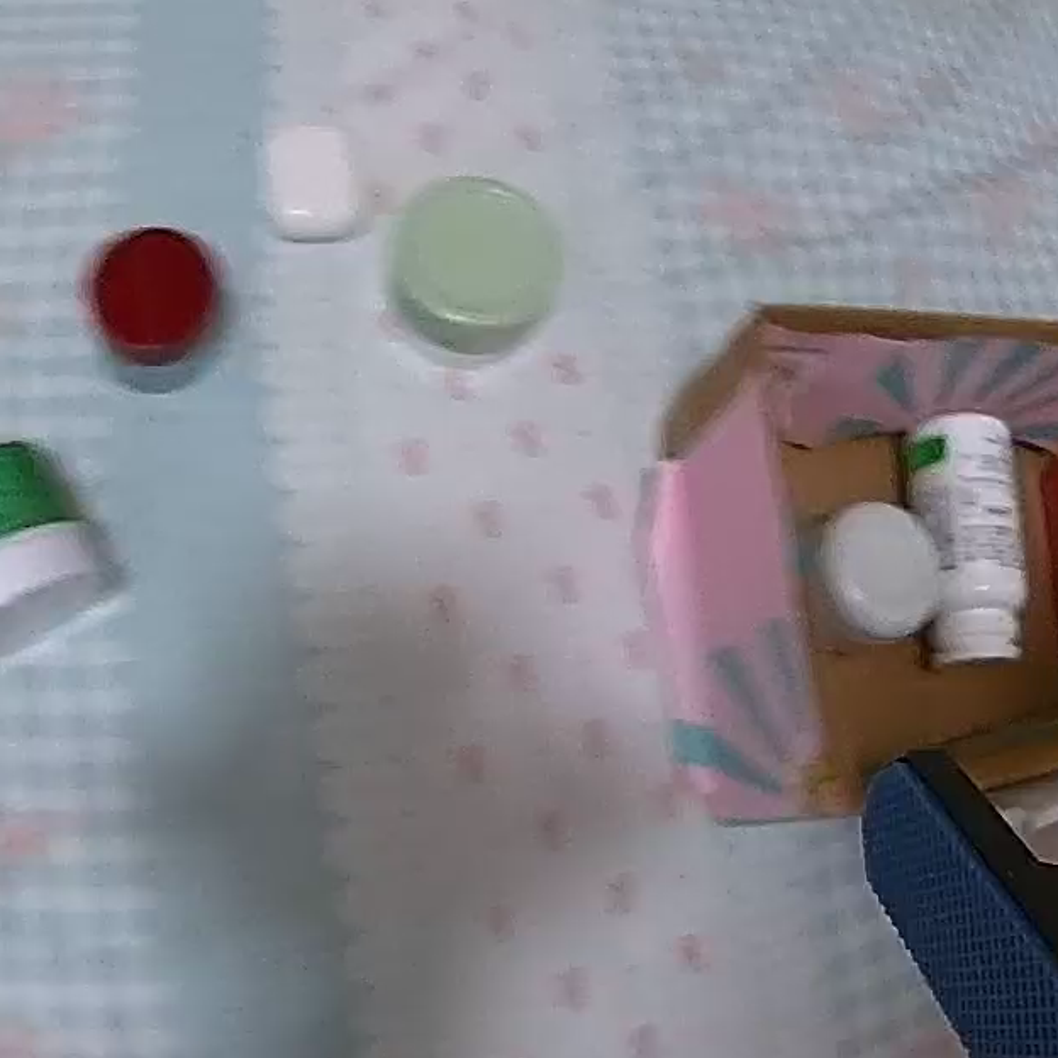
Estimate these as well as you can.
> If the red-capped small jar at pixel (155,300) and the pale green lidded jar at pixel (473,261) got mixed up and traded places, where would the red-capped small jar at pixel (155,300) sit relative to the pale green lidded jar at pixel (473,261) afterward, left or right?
right
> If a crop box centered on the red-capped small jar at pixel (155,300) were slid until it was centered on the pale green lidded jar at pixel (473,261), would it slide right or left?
right
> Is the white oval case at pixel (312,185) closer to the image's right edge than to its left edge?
no
